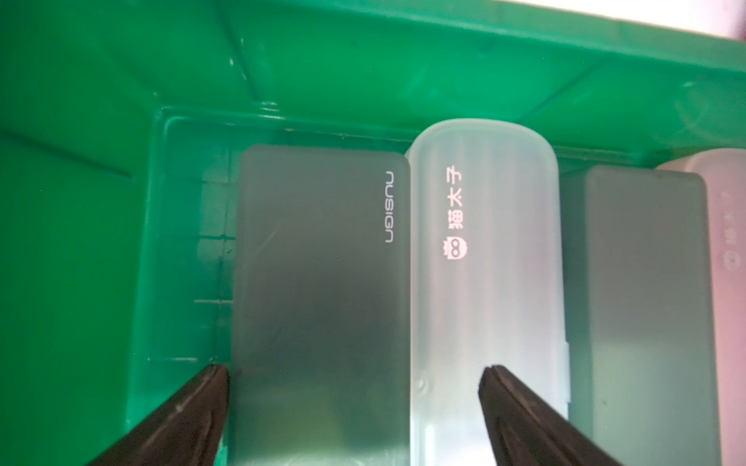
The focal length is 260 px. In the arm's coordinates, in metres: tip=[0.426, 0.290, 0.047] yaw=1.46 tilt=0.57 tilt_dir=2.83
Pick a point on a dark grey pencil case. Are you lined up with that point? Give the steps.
Dark grey pencil case: pixel (318, 283)
Spot straight below the gripper: (364, 375)
Error right in the image: about -0.018 m
Error up in the image: about 0.032 m
Image right, in the arm's axes = (cos(yaw), sin(yaw)) = (cos(1.46), sin(1.46)) = (0.111, 0.994)
Image up, in the arm's axes = (-sin(yaw), cos(yaw)) = (-0.994, 0.111)
Move = error right * image right + error up * image up = -0.018 * (0.111, 0.994) + 0.032 * (-0.994, 0.111) = (-0.034, -0.014) m
New position = tip + move = (0.426, 0.290) + (-0.034, -0.014) = (0.392, 0.276) m
Distance to move = sqrt((-0.034)^2 + (-0.014)^2) = 0.037 m
Lined up (within 0.02 m)? 0.037 >= 0.02, so no
